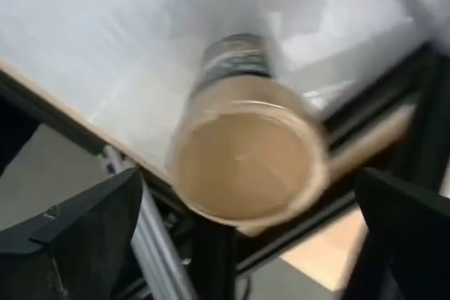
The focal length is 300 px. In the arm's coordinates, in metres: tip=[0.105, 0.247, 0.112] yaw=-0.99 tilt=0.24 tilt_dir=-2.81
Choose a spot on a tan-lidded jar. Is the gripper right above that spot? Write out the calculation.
Tan-lidded jar: pixel (248, 156)
Where the gripper would land: (255, 162)
Offset right in the picture: about -0.003 m
Offset up in the picture: about 0.002 m
Picture right, in the arm's axes = (cos(yaw), sin(yaw)) = (cos(-0.99), sin(-0.99)) = (0.549, -0.836)
Picture up, in the arm's axes = (-sin(yaw), cos(yaw)) = (0.836, 0.549)
Move = offset right * picture right + offset up * picture up = -0.003 * (0.549, -0.836) + 0.002 * (0.836, 0.549) = (0.000, 0.004) m
New position = tip + move = (0.105, 0.247) + (0.000, 0.004) = (0.105, 0.251) m
Length of the move = sqrt(0.000^2 + 0.004^2) = 0.004 m
Lined up (within 0.02 m)? 0.004 < 0.02, so yes
